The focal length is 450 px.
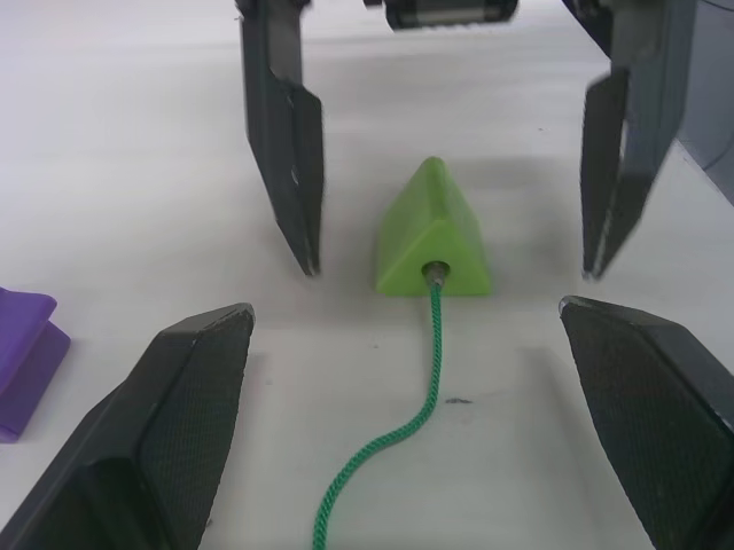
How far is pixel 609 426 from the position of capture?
8.0 centimetres

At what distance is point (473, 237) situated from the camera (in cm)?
12.1

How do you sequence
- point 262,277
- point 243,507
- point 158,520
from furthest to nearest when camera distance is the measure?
point 262,277 > point 243,507 > point 158,520

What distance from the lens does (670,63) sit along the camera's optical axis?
9.7 cm

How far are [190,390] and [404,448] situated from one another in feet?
0.166

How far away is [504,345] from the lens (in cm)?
11.4

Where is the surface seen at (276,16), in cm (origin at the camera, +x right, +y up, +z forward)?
(-2.2, 6.3, 11.0)

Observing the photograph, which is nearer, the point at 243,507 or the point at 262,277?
the point at 243,507

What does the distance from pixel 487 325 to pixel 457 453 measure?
3.4 centimetres

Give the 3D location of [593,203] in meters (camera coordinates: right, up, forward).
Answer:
(0.055, 0.017, 0.108)

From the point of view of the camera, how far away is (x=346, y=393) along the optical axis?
0.351 feet

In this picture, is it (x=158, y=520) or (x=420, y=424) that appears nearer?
(x=158, y=520)

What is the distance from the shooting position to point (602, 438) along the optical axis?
3.23 inches

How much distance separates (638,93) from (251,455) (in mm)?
116

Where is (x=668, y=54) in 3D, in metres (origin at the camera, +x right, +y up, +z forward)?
(0.065, 0.047, 0.096)

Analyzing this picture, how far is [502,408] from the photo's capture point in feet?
0.339

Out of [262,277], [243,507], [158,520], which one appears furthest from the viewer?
[262,277]

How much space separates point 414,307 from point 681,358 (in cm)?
6.5

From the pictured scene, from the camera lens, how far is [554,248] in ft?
0.438

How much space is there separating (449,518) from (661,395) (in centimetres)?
4.7

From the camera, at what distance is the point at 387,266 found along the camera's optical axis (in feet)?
0.401

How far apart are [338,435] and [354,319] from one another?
0.104ft
